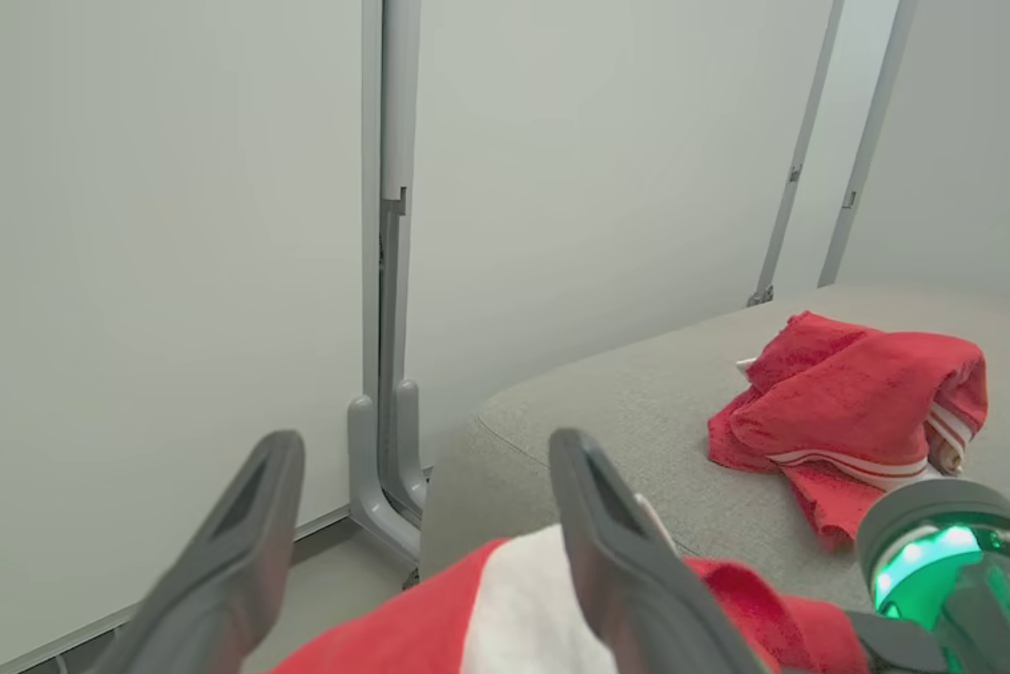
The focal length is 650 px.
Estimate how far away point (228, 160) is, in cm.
62.2
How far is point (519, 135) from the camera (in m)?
0.862
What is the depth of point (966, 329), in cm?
83.8
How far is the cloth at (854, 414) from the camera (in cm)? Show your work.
True size ≈ 13.4 cm
Opposite edges: (795, 491), (919, 333)
Apparent size = √((919 − 795)² + (491 − 333)²) = 201 px
Distance from the camera = focal length × true size ÷ apparent size = 650 × 13.4 ÷ 201 = 43.3 cm
